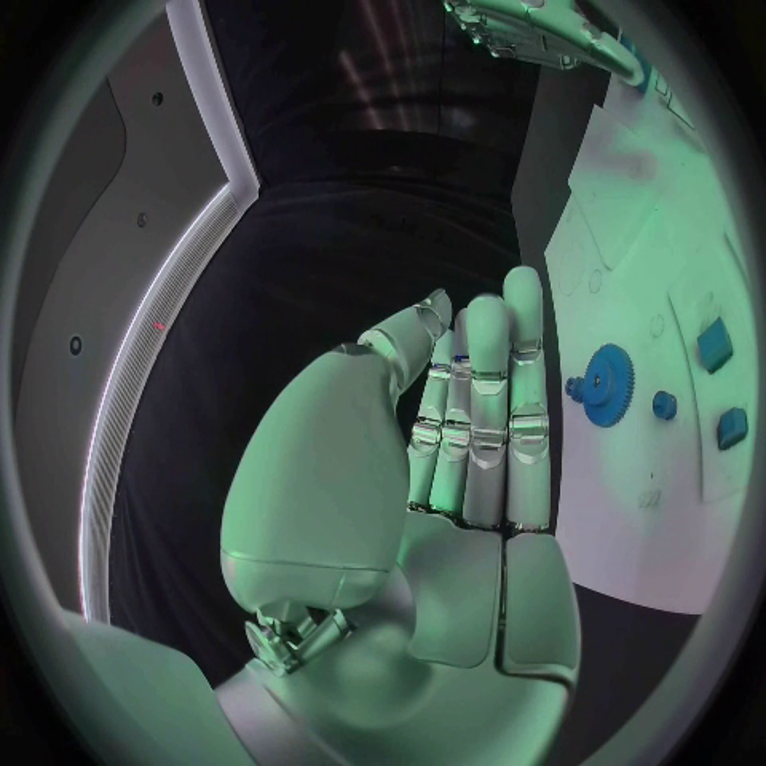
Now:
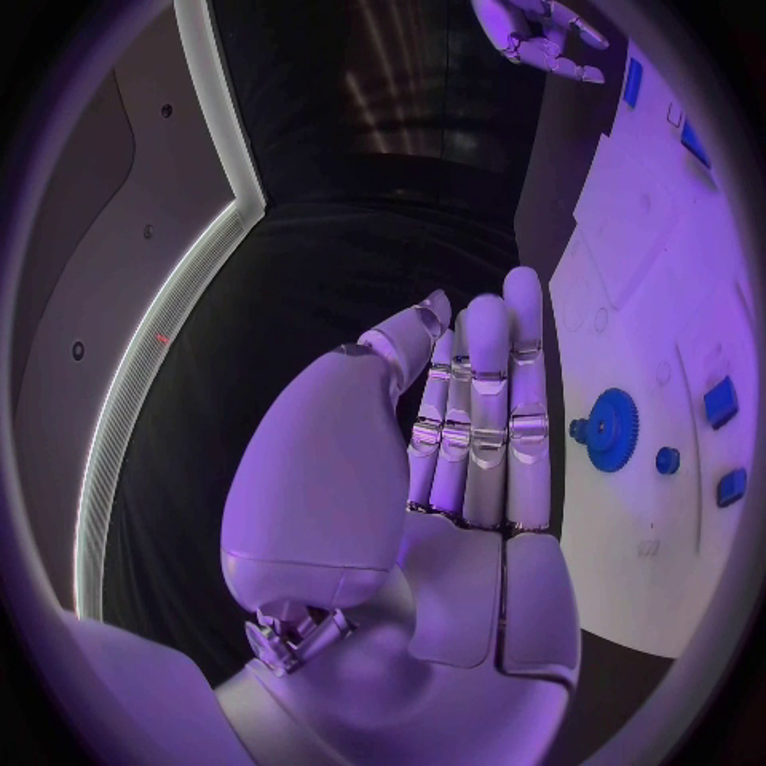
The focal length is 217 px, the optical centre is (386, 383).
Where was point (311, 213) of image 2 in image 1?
[307, 192]
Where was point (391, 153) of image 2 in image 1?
[387, 130]
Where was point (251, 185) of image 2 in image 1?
[244, 168]
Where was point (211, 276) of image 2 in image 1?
[207, 261]
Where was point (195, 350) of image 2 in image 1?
[193, 335]
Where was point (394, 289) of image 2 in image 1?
[391, 264]
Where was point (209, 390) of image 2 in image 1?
[208, 373]
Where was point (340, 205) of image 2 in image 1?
[336, 183]
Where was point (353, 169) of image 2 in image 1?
[348, 147]
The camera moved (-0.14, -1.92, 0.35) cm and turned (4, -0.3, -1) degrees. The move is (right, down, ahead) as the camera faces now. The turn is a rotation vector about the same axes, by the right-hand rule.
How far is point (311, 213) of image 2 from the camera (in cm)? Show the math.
Match in image 1: (307, 192)
Lens distortion: too large to triangulate
Depth by eye ≈ 111.3 cm
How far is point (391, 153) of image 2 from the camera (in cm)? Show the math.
Match in image 1: (387, 130)
Lens distortion: too large to triangulate
Depth by eye ≈ 88.4 cm
